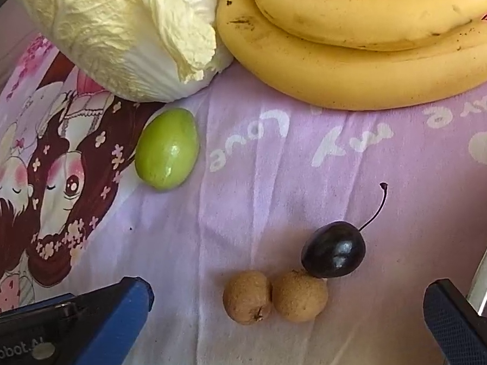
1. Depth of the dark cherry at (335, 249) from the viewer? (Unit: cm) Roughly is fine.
14
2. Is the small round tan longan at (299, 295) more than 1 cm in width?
yes
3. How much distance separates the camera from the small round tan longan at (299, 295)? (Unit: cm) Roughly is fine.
14
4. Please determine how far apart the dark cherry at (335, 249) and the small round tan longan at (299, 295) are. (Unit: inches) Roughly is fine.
1
